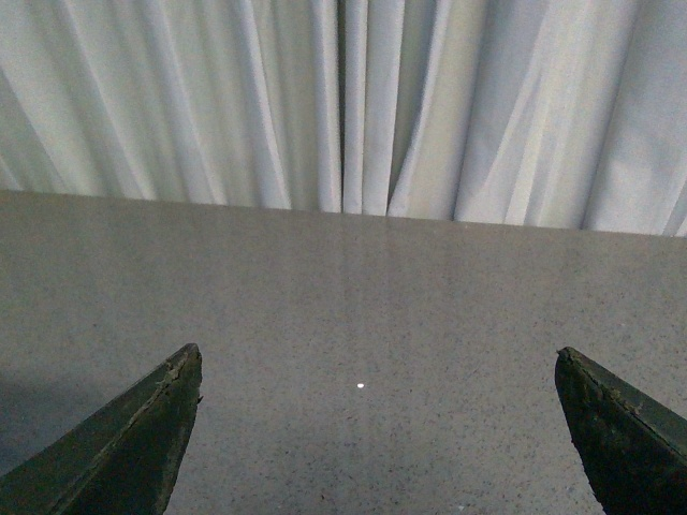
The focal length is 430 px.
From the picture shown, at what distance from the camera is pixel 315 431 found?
13.68 inches

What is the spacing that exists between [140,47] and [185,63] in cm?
8.1

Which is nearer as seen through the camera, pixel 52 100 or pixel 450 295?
pixel 450 295

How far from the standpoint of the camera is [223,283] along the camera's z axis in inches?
21.09

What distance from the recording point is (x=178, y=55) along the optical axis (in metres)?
0.62

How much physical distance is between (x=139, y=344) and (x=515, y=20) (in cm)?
53.8

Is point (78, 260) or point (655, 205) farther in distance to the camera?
point (78, 260)

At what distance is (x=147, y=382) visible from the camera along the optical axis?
0.269ft

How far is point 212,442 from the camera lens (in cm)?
34.1

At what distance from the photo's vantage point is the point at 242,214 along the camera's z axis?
0.71 metres

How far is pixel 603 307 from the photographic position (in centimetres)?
46.8

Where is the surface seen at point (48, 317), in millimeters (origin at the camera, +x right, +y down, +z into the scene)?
(-339, 63, 487)

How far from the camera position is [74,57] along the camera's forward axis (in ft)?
2.14

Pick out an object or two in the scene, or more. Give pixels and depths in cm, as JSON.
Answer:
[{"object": "white pleated curtain", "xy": [344, 97], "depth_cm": 59.0}]

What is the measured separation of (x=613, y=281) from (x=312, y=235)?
0.40 metres

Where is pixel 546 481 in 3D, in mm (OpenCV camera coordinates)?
(147, 158, 306)

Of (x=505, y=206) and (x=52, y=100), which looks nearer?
(x=505, y=206)

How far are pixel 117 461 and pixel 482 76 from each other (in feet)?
1.88
